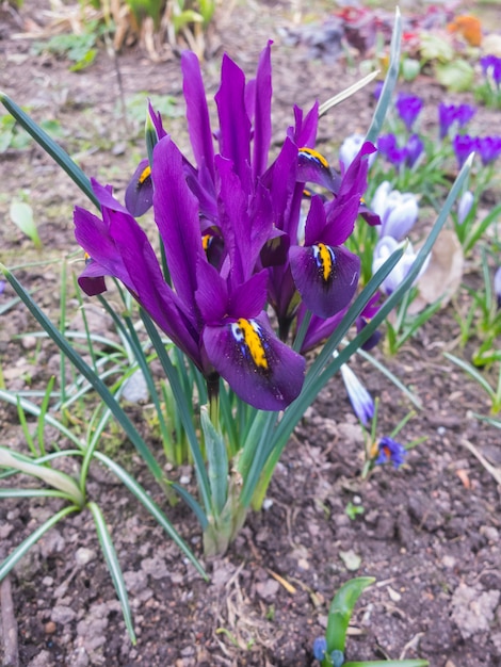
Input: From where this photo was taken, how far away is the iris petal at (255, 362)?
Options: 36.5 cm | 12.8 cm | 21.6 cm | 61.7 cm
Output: 21.6 cm
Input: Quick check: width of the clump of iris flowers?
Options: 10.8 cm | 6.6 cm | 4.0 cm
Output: 10.8 cm
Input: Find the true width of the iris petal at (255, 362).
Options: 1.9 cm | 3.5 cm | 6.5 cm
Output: 1.9 cm
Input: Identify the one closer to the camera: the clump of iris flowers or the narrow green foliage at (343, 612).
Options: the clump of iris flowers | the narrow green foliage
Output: the clump of iris flowers
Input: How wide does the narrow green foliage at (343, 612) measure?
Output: 0.8 cm
